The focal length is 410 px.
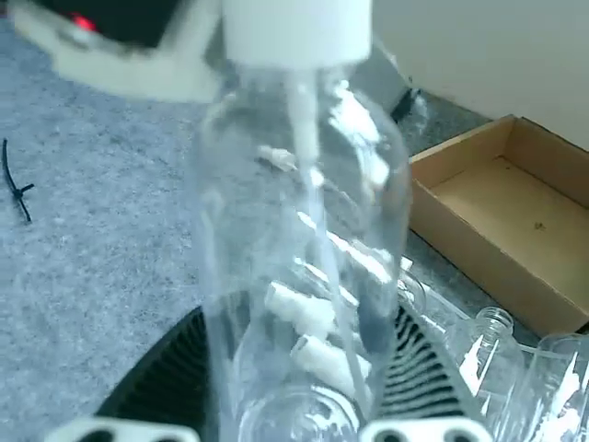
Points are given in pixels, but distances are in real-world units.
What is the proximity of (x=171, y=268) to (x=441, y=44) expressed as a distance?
370 millimetres

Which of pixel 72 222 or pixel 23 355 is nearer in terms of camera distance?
pixel 23 355

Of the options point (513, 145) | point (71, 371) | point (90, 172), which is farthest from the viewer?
point (513, 145)

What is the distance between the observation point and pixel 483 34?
0.419m

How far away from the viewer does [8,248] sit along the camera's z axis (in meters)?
0.266

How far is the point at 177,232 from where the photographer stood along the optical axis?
29.1cm

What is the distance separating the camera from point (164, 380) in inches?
3.43

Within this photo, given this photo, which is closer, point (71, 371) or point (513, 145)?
point (71, 371)

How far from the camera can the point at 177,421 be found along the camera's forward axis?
0.081 meters

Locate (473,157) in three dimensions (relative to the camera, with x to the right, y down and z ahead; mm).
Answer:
(150, -57, 371)

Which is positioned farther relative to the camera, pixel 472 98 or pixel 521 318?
pixel 472 98

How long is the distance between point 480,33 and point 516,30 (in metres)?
0.034

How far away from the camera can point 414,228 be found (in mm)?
314

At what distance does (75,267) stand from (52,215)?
0.054m

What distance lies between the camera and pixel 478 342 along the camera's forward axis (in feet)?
0.830

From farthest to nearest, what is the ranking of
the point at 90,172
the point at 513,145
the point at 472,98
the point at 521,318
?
the point at 472,98 → the point at 513,145 → the point at 90,172 → the point at 521,318

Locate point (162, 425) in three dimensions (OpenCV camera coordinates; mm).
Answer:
(-27, 38, 78)

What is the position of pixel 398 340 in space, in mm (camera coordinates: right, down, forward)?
(23, 29, 100)

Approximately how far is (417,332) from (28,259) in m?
0.258

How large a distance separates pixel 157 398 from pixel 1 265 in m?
0.234

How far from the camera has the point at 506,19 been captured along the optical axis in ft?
1.307

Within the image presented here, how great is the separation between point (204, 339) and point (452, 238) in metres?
0.224

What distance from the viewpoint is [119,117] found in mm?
386
